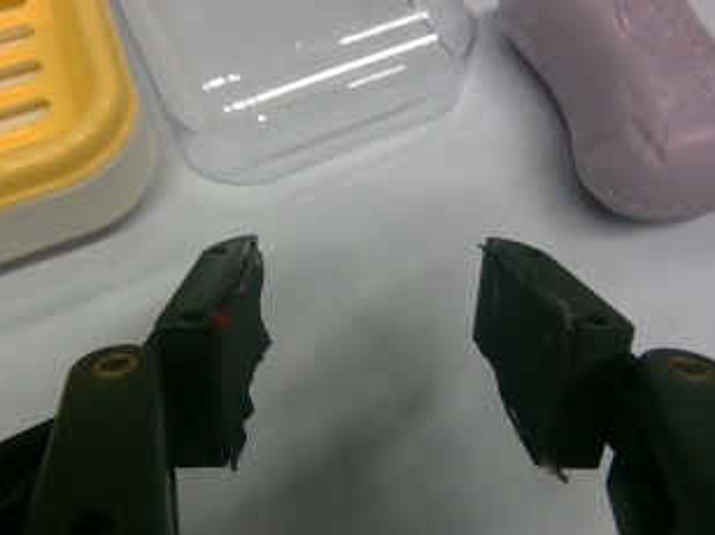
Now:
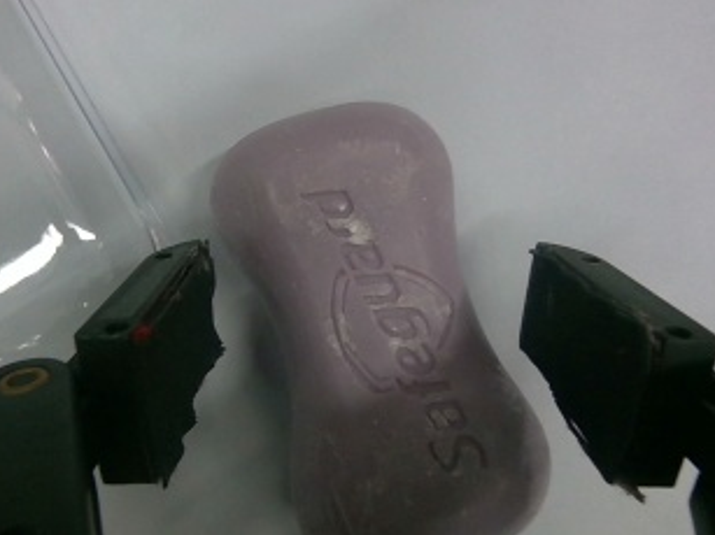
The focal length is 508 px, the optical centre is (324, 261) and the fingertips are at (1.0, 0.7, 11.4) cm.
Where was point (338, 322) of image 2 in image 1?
[622, 21]
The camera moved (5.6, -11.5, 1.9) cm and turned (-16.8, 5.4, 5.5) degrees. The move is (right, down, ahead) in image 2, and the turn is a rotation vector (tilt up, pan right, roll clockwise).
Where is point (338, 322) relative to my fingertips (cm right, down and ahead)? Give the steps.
Same point in image 1: (622, 21)
Lens distortion: small
Corrected for the turn = (622, 21) rotated by (16.8, -5.4, -5.5) degrees = (582, -209)
Parallax in y = -209 − 322 = -531 px
Pixels from centre = -209 − 261 = -470 px
Depth = (focal length × move down − pixels from centre × move ahead) / parallax = (508 × (-11.5) − (-470) × 1.9) / (-531) = (-5842 − (-893)) / (-531) = -4949 / (-531) = 9.3 cm
Right of the camera = (x − centre x) × depth / focal length = (338 − 324) × 9.3 / 508 = 0.3 cm
Down from the camera = (y − centre y) × depth / focal length = (322 − 261) × 9.3 / 508 = 1.1 cm
From the fingertips = (right, down, depth) − fingertips = (0.3, 1.1, 9.3) − (1.0, 0.7, 11.4) = (-0.7, 0.4, -2.1) cm
Between the fingers? yes
